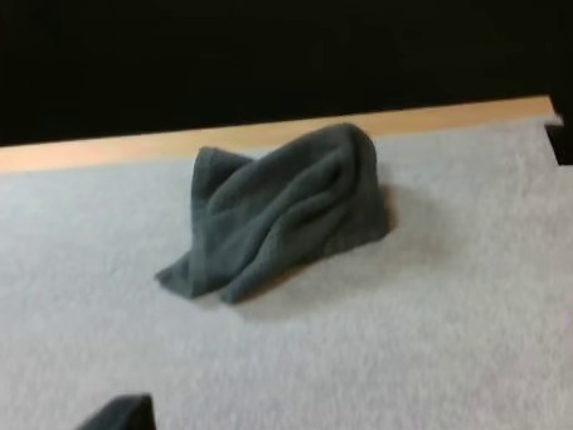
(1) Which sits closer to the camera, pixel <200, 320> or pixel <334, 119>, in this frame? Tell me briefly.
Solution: It looks like pixel <200, 320> is nearer.
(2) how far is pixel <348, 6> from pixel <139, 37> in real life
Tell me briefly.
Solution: Around 14.2 inches.
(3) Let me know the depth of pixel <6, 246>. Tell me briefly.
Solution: 28.6 inches from the camera.
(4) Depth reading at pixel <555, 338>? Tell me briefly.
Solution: 20.4 inches.
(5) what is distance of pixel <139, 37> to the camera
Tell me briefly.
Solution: Estimated at 52.8 inches.
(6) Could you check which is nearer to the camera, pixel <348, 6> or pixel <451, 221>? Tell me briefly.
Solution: Pixel <451, 221> is the nearer one.
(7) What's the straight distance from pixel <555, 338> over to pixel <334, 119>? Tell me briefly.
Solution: 15.0 inches or so.
